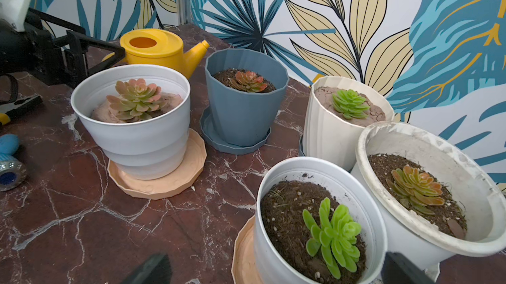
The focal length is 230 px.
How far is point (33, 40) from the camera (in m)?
0.266
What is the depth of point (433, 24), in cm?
44.9
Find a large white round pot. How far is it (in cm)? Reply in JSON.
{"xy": [415, 238], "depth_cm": 21.7}
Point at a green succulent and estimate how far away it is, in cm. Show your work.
Location: (335, 235)
Opposite edges: (307, 240), (356, 235)
Span in pixels = √((356 - 307)² + (240 - 235)²) = 49 px
Actual span ≈ 4.5 cm
Distance from the camera = focal length × actual span / span in pixels = 230 × 4.5 / 49 = 21.1 cm
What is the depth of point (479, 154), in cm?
50.6
